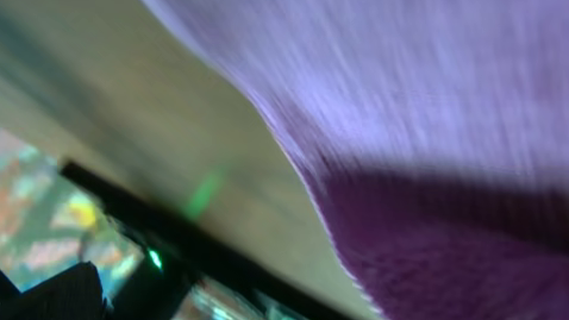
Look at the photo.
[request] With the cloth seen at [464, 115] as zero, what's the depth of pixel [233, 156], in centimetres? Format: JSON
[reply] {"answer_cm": 7.5}
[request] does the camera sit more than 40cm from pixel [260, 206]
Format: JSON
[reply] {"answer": false}
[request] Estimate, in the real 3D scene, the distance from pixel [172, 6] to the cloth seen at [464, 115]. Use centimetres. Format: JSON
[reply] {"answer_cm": 6.1}
